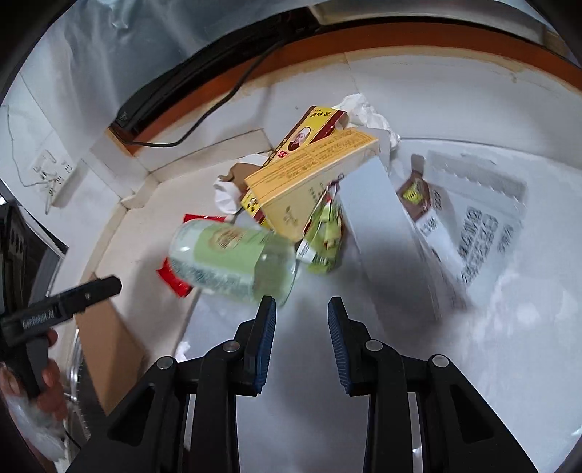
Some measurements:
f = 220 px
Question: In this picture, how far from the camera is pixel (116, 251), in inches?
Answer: 16.2

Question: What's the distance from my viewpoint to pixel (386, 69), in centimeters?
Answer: 17.8

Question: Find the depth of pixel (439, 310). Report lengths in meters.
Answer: 0.134

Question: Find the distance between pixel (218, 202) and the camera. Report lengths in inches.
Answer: 11.0

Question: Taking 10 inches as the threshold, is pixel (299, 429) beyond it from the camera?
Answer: No

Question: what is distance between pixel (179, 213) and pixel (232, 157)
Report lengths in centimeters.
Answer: 14.3

